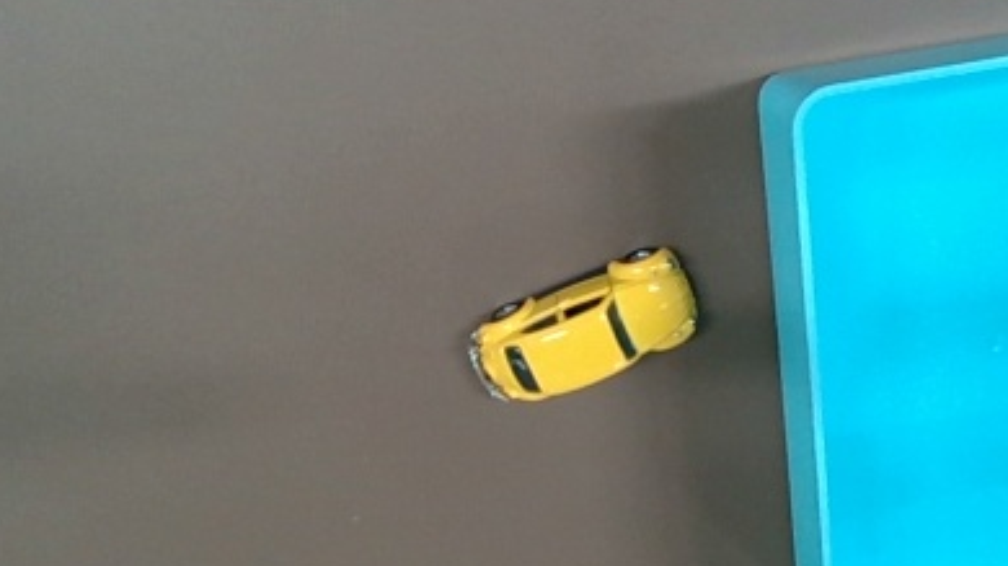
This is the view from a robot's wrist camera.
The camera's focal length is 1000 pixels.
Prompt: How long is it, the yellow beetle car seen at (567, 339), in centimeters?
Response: approx. 11.0cm

